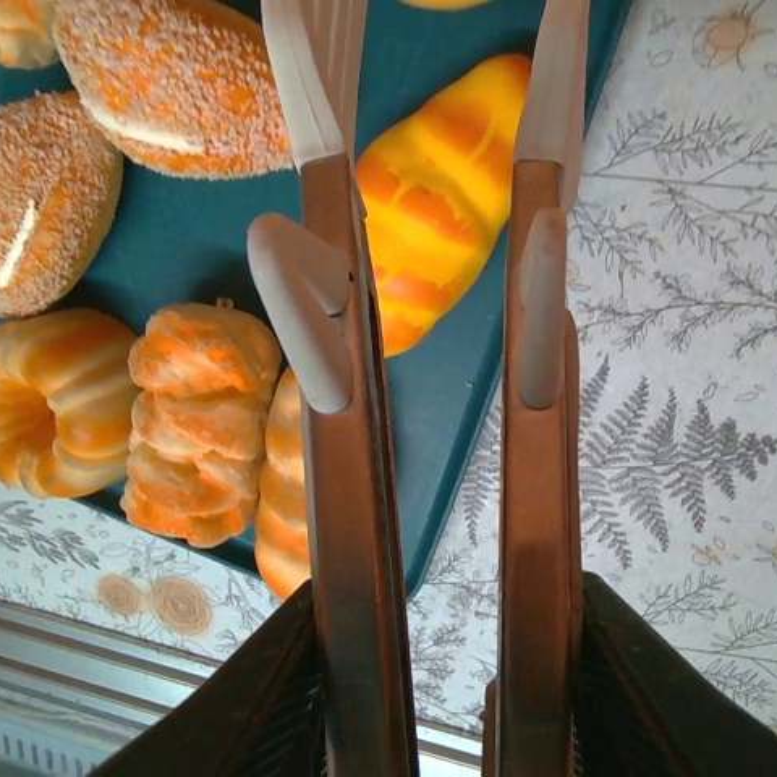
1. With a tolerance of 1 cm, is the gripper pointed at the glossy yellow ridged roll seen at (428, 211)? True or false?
false
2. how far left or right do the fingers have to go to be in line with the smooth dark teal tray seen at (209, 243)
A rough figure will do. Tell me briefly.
From here, 11 cm to the left.
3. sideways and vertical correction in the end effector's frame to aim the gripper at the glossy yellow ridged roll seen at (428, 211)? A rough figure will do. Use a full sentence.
It's 1 cm to the left and 3 cm up in the gripper's frame.
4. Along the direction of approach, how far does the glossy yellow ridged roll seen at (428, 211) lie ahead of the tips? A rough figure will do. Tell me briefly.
It's 16 cm.
